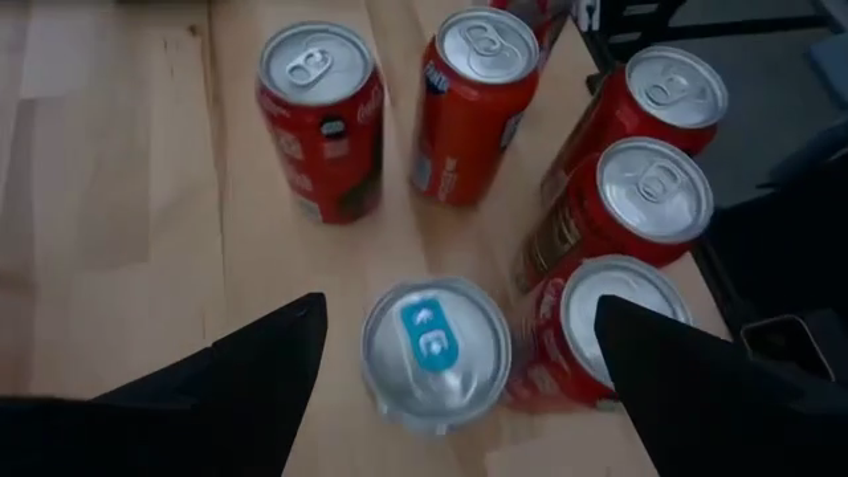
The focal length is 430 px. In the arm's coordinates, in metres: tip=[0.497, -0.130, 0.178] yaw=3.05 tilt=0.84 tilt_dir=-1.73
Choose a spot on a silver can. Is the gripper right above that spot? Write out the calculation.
Silver can: pixel (437, 350)
Going straight down, the gripper lands at: (449, 355)
Gap right in the picture: about -0.004 m
Gap up in the picture: about 0.002 m
Picture right, in the arm's axes = (cos(yaw), sin(yaw)) = (cos(3.05), sin(3.05)) = (-0.996, 0.091)
Picture up, in the arm's axes = (-sin(yaw), cos(yaw)) = (-0.091, -0.996)
Move = gap right * picture right + gap up * picture up = -0.004 * (-0.996, 0.091) + 0.002 * (-0.091, -0.996) = (0.004, -0.002) m
Target = tip + move = (0.497, -0.130) + (0.004, -0.002) = (0.501, -0.132) m
Length of the move = sqrt(0.004^2 + (-0.002)^2) = 0.004 m
Lined up (within 0.02 m)? 0.004 < 0.02, so yes
